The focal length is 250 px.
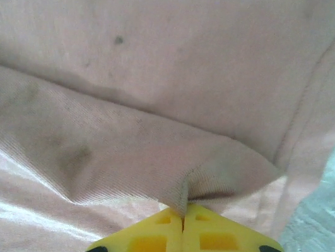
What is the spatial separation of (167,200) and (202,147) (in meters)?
0.03

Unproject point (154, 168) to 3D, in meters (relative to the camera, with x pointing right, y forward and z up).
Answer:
(-0.005, 0.102, -0.017)

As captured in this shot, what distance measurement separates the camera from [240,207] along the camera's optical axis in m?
0.13

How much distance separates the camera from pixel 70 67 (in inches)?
4.41

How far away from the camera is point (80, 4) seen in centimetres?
10.1

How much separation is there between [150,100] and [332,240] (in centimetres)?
13.8

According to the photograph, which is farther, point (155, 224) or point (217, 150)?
point (217, 150)

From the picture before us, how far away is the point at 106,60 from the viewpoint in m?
0.11

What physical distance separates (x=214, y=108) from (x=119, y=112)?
1.74 inches

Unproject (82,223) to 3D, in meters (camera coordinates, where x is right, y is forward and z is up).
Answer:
(-0.049, 0.143, -0.056)

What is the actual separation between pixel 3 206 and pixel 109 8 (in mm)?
122

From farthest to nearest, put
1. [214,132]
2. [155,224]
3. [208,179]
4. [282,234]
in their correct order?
[282,234]
[214,132]
[208,179]
[155,224]

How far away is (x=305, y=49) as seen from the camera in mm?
101

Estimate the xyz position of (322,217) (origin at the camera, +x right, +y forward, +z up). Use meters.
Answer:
(0.090, 0.136, -0.053)

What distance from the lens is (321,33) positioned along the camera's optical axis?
0.10 meters

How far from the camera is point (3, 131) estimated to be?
0.10 m

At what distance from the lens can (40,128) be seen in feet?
0.36

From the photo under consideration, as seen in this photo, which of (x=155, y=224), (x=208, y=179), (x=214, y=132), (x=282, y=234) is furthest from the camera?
(x=282, y=234)

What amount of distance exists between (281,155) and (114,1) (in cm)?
10.5

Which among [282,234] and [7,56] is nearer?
[7,56]

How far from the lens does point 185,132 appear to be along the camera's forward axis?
11.3 cm

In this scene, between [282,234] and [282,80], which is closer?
[282,80]

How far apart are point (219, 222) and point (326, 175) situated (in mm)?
84
